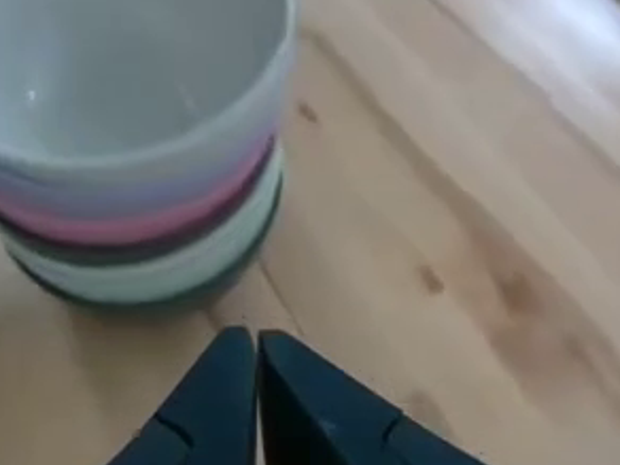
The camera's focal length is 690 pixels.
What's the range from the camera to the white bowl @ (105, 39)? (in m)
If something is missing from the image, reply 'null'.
0.321
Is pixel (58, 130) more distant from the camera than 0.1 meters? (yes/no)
yes
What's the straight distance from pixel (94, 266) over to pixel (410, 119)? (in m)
0.271
